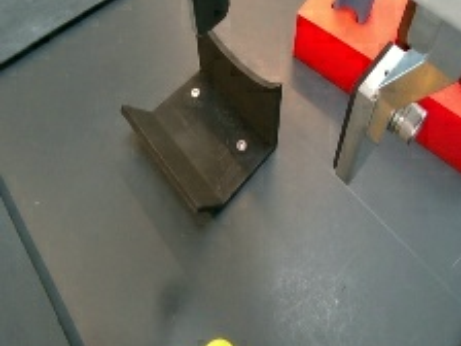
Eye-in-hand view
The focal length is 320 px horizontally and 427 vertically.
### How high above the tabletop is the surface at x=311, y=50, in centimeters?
2.1cm

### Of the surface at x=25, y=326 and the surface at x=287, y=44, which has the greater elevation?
the surface at x=25, y=326

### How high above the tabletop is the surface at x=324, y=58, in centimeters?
2.0cm

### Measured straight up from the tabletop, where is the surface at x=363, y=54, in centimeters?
4.9cm

